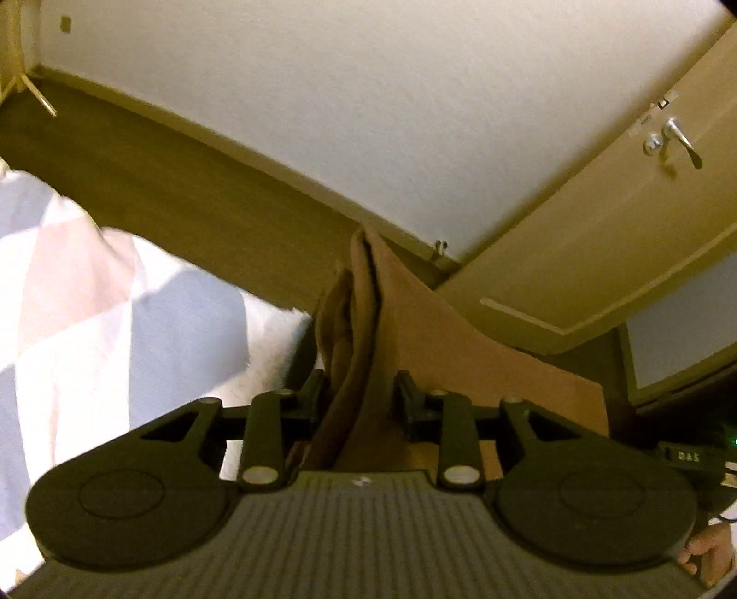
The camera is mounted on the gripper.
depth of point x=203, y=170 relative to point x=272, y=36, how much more ~0.349 m.
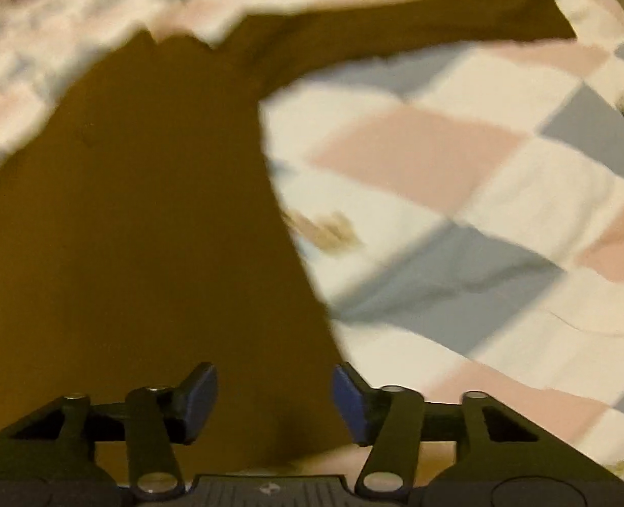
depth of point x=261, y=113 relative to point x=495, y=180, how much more ~0.057 m.
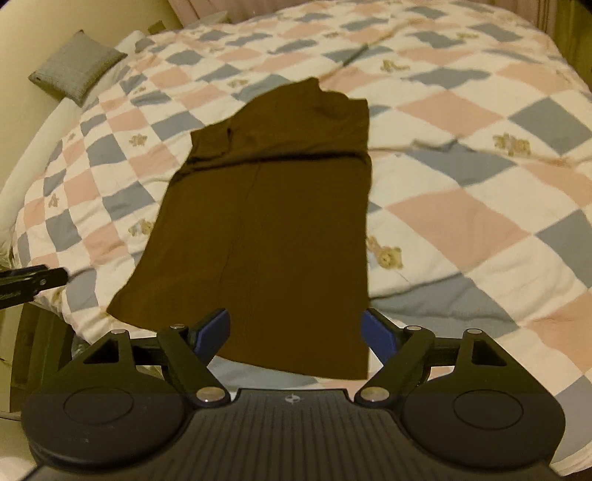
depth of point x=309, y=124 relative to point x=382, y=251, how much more ~0.130 m.
